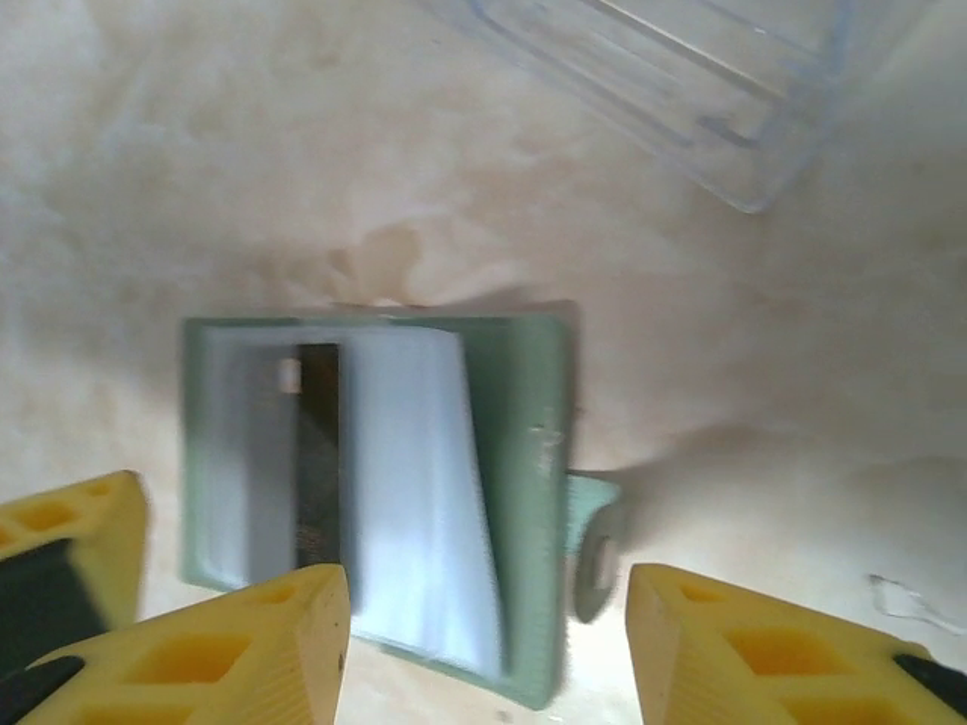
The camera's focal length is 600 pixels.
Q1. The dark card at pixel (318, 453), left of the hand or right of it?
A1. left

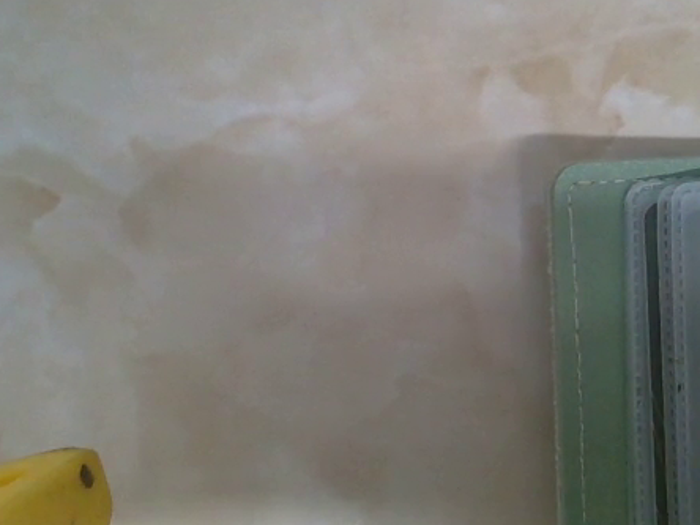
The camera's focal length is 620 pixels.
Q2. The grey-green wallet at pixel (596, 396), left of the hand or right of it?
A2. right

